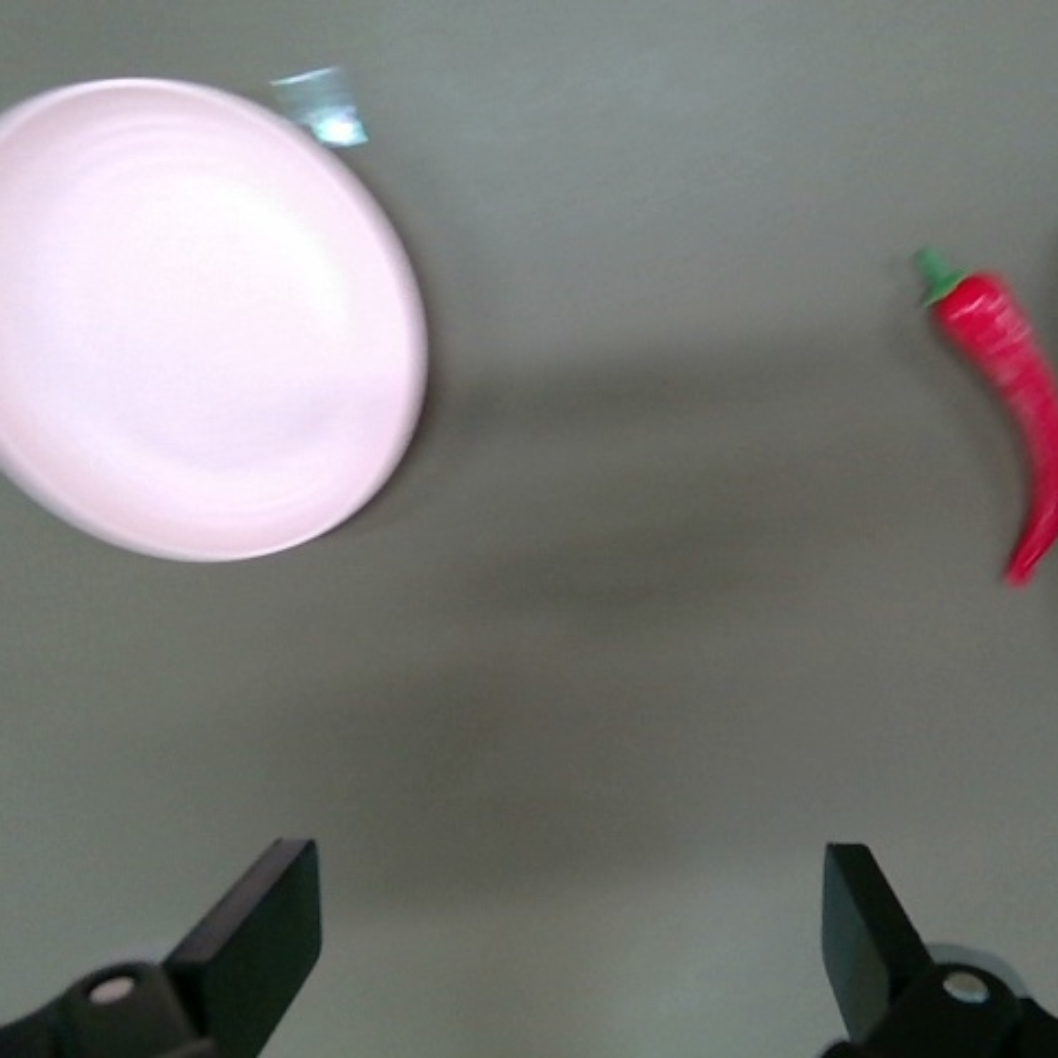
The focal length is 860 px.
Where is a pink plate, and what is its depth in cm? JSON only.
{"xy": [173, 303], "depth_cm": 36.9}
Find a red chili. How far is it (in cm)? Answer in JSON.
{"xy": [977, 309], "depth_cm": 37.5}
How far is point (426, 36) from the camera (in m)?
0.345
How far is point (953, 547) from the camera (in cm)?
43.2
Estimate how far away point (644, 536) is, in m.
0.422
